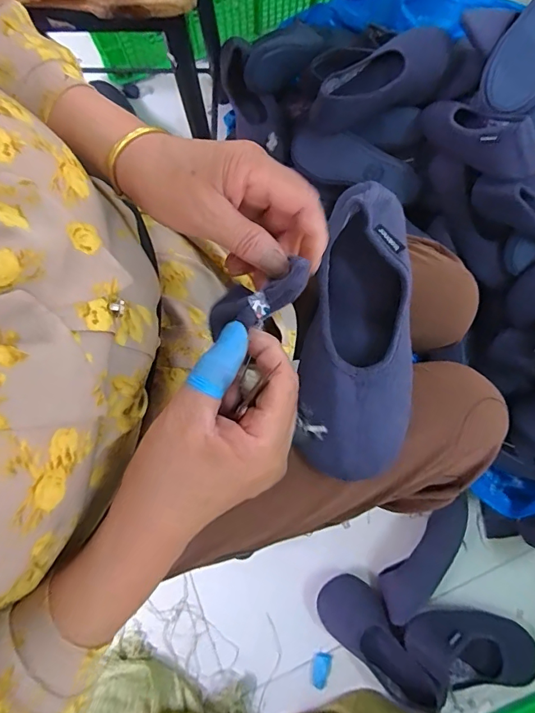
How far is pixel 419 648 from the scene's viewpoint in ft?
2.581

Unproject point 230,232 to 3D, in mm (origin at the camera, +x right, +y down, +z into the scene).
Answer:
(-21, -75, 248)

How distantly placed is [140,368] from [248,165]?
141mm

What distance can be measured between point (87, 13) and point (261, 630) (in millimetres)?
965

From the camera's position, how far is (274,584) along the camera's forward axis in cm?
87.6

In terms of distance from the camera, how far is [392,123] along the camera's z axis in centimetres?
72.2

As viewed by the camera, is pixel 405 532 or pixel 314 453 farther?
pixel 405 532

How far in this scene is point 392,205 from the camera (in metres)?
0.372

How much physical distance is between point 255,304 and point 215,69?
750 mm

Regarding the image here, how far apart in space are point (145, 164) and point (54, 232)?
0.242 ft

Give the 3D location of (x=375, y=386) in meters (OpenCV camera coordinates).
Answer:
(0.089, 0.020, 0.364)

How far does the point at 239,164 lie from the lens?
0.237 metres

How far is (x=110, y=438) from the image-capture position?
0.859 ft

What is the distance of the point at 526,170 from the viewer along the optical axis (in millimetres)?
571

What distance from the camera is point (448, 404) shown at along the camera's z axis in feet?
1.331

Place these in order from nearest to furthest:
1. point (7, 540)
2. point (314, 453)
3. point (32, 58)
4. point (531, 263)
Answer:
point (7, 540), point (32, 58), point (314, 453), point (531, 263)

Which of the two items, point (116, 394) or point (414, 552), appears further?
point (414, 552)

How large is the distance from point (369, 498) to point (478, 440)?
0.364 ft

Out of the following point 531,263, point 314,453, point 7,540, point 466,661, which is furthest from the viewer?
point 466,661

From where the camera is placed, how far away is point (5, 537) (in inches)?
7.81

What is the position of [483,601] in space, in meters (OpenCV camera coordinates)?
(0.393, 0.429, 0.853)

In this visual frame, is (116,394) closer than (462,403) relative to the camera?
Yes

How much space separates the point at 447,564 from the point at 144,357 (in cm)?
74.6
